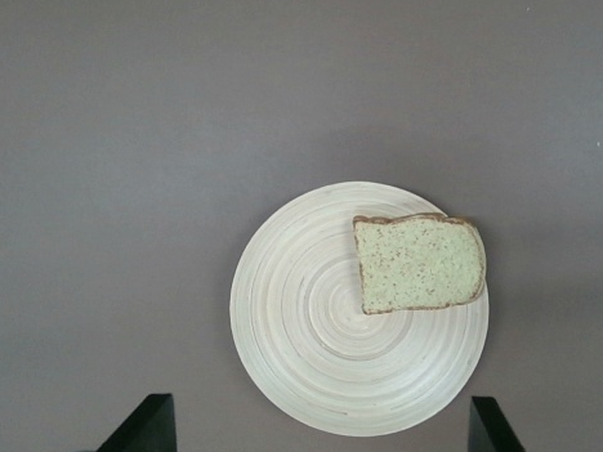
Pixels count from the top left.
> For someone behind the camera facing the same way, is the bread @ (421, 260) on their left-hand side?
no
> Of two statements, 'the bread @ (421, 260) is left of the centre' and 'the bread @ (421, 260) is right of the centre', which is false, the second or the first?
the first
